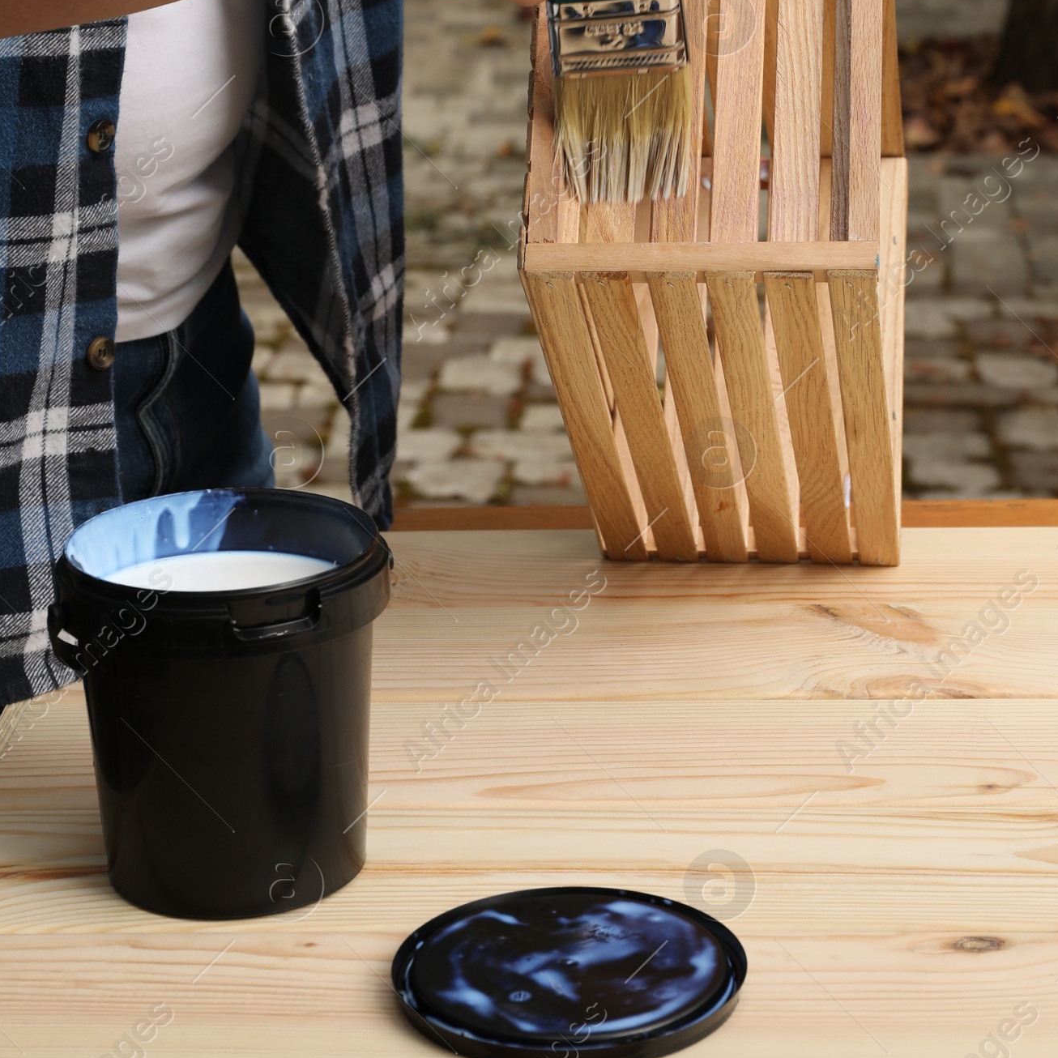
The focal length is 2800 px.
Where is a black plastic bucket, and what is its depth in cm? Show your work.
Pixel: (228, 692)
Edge pixels: (215, 494), (239, 918)
Apparent size = √((239 - 215)² + (918 - 494)²) = 425 px
Real size ≈ 14.7 cm
Depth = focal length · real size / apparent size = 2800 · 14.7 / 425 = 96.8 cm
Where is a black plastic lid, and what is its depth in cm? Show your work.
Pixel: (568, 978)
Edge pixels: (393, 982), (746, 970)
Apparent size = √((746 - 393)² + (982 - 970)²) = 353 px
Real size ≈ 11.7 cm
Depth = focal length · real size / apparent size = 2800 · 11.7 / 353 = 92.8 cm
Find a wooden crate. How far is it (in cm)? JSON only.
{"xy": [707, 257], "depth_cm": 108.7}
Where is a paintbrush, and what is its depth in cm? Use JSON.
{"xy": [614, 39], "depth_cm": 113.4}
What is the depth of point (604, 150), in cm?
113.1
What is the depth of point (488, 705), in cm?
110.6
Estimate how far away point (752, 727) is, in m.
1.082
